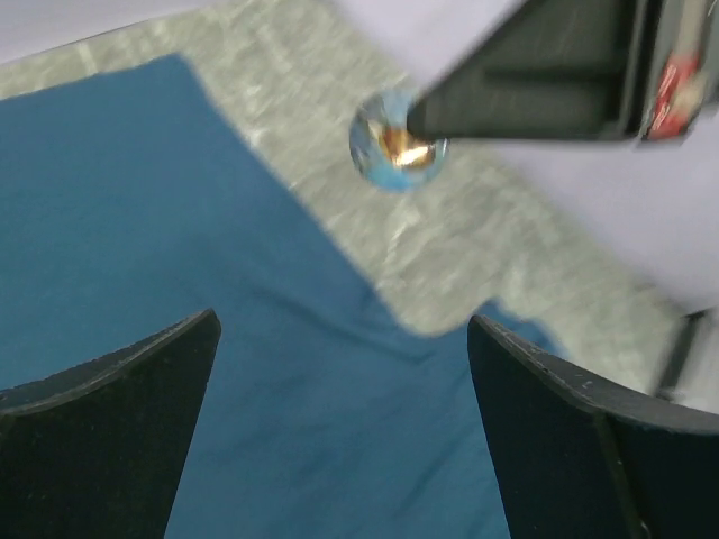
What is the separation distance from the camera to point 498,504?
14.55 inches

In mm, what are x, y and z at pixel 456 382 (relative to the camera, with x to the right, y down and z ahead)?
(92, 103, 411)

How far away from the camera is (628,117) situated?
0.139 meters

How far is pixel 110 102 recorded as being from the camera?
44.6cm

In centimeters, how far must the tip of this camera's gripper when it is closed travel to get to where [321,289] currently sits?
27.1

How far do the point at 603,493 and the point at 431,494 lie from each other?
32.8 centimetres

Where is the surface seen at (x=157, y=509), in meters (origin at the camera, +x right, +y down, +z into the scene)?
(-0.051, 0.060, 0.110)

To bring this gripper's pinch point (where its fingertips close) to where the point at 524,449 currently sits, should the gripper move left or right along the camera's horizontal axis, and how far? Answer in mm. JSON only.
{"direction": "right", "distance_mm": 45}

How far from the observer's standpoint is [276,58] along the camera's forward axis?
0.551 m

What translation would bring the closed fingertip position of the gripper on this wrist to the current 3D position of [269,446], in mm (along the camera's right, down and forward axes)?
(-64, 118, 193)

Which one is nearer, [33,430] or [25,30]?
[33,430]

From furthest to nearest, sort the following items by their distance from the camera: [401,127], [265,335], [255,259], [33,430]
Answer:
[255,259]
[265,335]
[401,127]
[33,430]

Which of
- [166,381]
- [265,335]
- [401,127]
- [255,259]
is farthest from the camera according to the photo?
[255,259]

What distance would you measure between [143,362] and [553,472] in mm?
92

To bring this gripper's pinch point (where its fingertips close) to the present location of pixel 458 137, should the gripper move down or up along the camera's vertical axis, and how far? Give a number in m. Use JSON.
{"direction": "up", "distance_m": 0.071}

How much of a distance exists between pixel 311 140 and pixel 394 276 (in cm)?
18.7

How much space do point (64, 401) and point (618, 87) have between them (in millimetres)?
175

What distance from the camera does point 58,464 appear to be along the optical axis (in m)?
0.074

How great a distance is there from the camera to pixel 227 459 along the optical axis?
1.083ft

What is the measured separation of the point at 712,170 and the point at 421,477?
456mm

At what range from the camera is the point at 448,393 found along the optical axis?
40.4cm

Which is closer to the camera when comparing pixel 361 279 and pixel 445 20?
pixel 361 279

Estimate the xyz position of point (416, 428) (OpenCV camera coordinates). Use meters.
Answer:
(0.051, 0.136, 0.382)

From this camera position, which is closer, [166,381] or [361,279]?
[166,381]

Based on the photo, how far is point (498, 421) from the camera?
4.75 inches

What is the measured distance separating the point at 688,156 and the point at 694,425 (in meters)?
0.552

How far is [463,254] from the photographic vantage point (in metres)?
0.493
